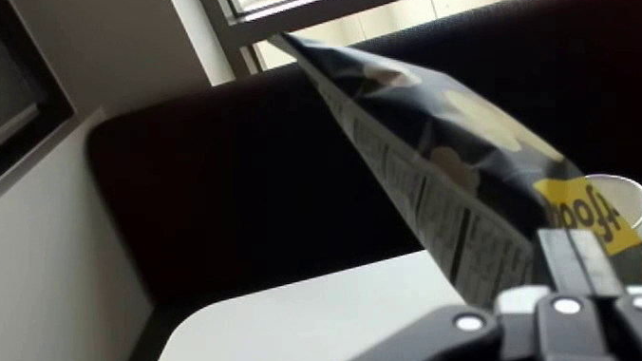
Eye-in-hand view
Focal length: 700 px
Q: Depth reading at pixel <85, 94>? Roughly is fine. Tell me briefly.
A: Approximately 1350 millimeters.
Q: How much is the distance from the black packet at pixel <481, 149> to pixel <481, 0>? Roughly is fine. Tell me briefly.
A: Straight line: 1104 millimeters.
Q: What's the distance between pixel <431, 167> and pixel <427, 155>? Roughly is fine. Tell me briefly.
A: About 4 millimeters, straight-line.
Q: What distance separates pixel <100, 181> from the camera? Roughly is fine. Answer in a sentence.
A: The camera is 1268 millimeters from pixel <100, 181>.
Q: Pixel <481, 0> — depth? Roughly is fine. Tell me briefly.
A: Close to 1211 millimeters.
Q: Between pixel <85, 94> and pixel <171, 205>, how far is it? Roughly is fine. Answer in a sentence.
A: I get 270 millimeters.
